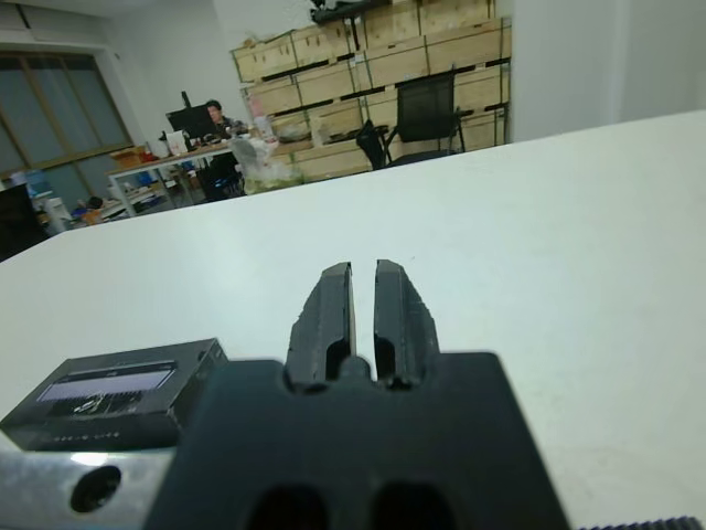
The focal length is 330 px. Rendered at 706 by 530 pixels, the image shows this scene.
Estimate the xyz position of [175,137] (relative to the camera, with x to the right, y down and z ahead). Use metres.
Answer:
(-1.652, -1.278, 2.858)

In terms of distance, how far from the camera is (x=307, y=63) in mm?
2477

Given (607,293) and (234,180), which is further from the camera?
(234,180)

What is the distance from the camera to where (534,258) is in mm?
254

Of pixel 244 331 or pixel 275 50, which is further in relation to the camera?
pixel 275 50

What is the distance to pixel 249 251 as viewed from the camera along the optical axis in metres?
0.398

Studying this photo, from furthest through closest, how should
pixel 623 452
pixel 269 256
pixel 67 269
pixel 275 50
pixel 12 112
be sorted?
1. pixel 12 112
2. pixel 275 50
3. pixel 67 269
4. pixel 269 256
5. pixel 623 452

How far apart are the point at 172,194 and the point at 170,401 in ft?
13.496

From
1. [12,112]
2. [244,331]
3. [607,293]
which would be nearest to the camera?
[607,293]

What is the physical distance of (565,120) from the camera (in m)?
2.120

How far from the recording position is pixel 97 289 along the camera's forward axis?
393mm

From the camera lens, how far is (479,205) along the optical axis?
373 millimetres

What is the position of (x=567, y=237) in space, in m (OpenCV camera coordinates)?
(0.167, -0.037, 0.269)

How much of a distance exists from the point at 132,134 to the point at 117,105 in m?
0.364

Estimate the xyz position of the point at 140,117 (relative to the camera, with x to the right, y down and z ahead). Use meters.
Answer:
(-2.787, -2.064, 4.038)

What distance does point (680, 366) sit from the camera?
0.148 metres

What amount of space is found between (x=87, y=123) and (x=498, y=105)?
453.0cm

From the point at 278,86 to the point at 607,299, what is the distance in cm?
294.6

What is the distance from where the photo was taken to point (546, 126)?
215.6cm

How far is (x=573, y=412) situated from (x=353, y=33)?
114.41 inches

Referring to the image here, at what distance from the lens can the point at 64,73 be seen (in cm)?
357.1

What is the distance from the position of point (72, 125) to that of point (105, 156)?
0.436 metres

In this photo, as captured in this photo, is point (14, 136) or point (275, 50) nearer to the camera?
point (275, 50)
